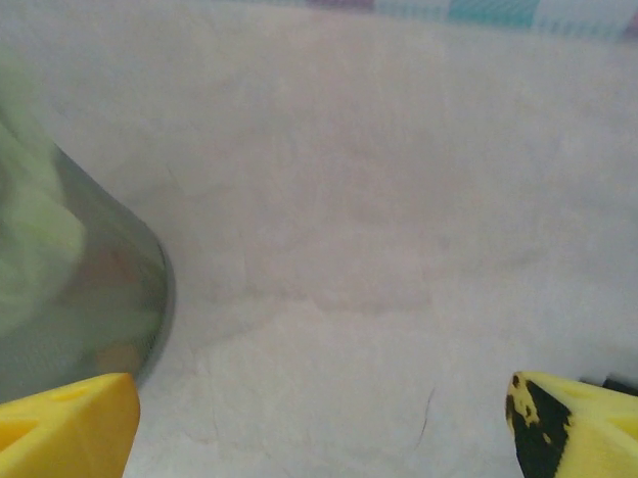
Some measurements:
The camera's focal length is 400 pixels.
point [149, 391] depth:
329 mm
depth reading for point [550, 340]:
301 mm
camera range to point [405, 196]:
364 mm
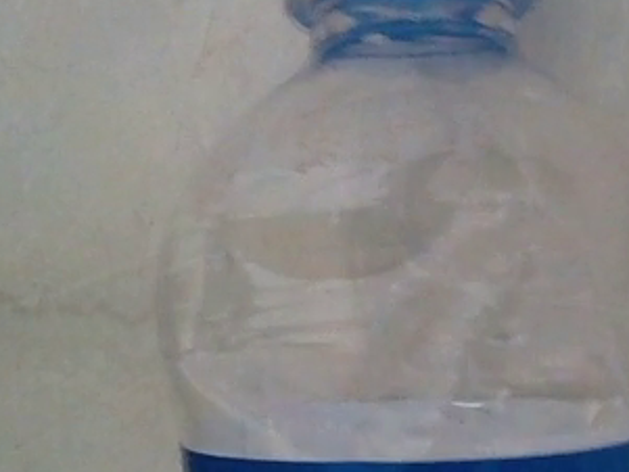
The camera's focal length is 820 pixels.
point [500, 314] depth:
77 mm
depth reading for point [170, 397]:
149 mm
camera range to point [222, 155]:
147 mm
